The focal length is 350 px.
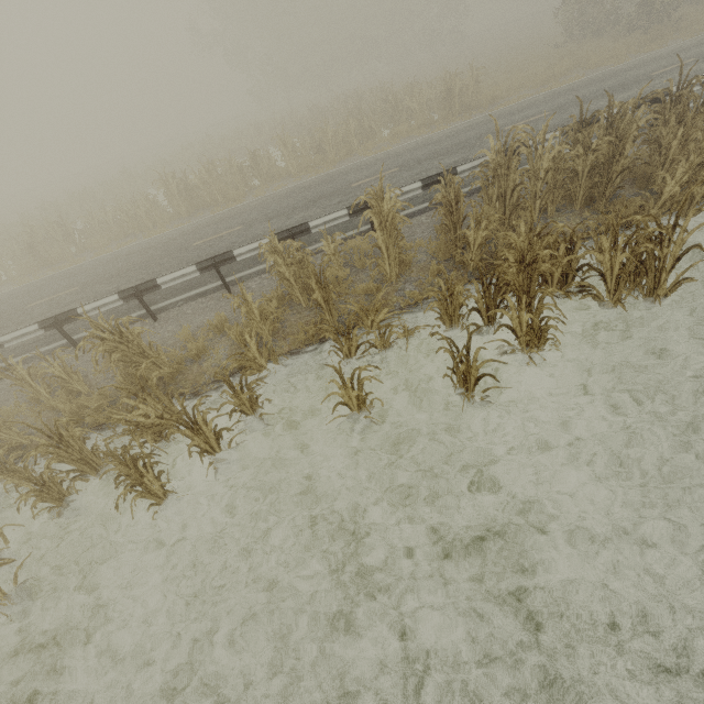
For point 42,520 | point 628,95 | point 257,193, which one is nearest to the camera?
point 42,520

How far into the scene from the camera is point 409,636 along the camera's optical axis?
12.0ft

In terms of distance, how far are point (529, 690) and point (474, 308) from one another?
454cm

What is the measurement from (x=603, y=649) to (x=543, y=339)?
11.7ft

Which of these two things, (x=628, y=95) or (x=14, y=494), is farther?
(x=628, y=95)

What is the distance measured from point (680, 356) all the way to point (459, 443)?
337 centimetres

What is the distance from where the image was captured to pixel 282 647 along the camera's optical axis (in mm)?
3873

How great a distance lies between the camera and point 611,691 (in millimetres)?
3020

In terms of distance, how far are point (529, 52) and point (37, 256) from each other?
105ft

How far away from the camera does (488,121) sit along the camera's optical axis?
14047 millimetres

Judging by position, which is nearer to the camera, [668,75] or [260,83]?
[668,75]

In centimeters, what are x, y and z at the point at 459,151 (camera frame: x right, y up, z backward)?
(367, 687, -1204)

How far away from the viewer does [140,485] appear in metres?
4.70

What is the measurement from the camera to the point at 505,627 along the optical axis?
351 centimetres

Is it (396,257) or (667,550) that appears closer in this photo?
(667,550)

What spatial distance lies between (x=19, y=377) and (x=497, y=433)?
8907 millimetres

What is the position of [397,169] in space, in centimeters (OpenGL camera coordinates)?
(159, 635, -1228)

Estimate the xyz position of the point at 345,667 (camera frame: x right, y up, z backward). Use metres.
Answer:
(-0.06, -3.23, -3.61)

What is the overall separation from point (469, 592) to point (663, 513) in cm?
225

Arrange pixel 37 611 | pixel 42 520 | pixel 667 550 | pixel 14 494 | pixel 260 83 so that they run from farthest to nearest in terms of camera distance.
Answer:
pixel 260 83 > pixel 14 494 > pixel 42 520 > pixel 37 611 > pixel 667 550

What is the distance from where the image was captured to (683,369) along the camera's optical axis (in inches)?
192

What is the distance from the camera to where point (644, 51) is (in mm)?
16969

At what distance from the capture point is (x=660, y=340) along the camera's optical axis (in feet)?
17.4
